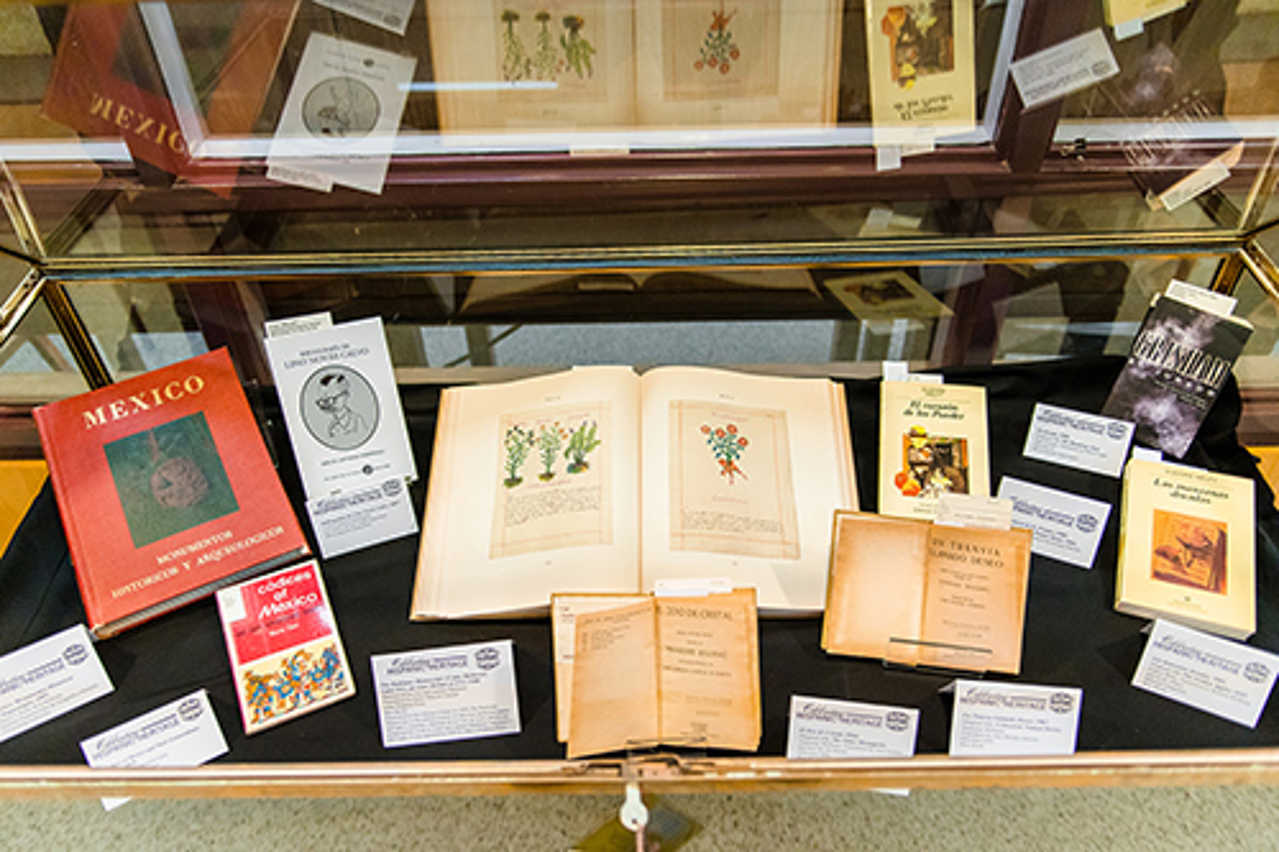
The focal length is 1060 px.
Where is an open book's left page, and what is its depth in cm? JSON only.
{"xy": [530, 495], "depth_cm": 121.3}
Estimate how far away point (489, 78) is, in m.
1.370
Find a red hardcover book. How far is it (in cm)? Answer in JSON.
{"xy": [164, 489], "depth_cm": 118.1}
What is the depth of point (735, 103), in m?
1.397
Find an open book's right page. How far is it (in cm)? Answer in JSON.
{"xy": [743, 482], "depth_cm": 121.8}
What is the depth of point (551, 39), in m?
1.380
